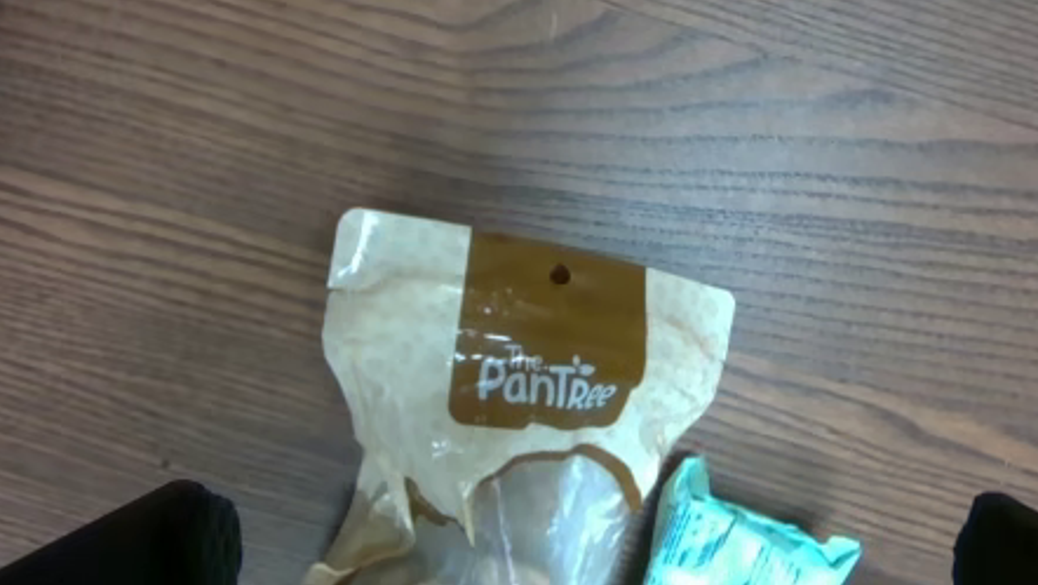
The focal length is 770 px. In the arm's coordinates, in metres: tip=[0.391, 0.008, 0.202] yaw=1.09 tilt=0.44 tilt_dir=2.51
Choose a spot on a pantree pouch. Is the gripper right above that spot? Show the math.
Pantree pouch: at (527, 353)
Going straight down, the gripper lands at: (550, 350)
Gap right in the image ≈ -0.008 m
Gap up in the image ≈ -0.001 m
Image right, in the arm's axes = (cos(yaw), sin(yaw)) = (cos(1.09), sin(1.09)) = (0.462, 0.887)
Image up, in the arm's axes = (-sin(yaw), cos(yaw)) = (-0.887, 0.462)
Move = gap right × image right + gap up × image up = -0.008 × (0.462, 0.887) + (-0.001) × (-0.887, 0.462) = (-0.003, -0.008) m
Target = tip + move = (0.391, 0.008) + (-0.003, -0.008) = (0.388, 0.000) m
Length of the move = √((-0.003)² + (-0.008)²) = 0.009 m
Lined up (within 0.02 m)? 0.009 < 0.02, so yes
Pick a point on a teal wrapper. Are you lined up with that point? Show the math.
Teal wrapper: at (740, 576)
Going straight down, the gripper lands at: (550, 350)
Gap right in the image ≈ 0.071 m
Gap up in the image ≈ -0.085 m
Image right, in the arm's axes = (cos(yaw), sin(yaw)) = (cos(1.09), sin(1.09)) = (0.462, 0.887)
Image up, in the arm's axes = (-sin(yaw), cos(yaw)) = (-0.887, 0.462)
Move = gap right × image right + gap up × image up = 0.071 × (0.462, 0.887) + (-0.085) × (-0.887, 0.462) = (0.108, 0.024) m
Target = tip + move = (0.391, 0.008) + (0.108, 0.024) = (0.499, 0.032) m
Length of the move = √(0.108² + 0.024²) = 0.111 m
Lined up (within 0.02 m)? 0.111 ≥ 0.02, so no
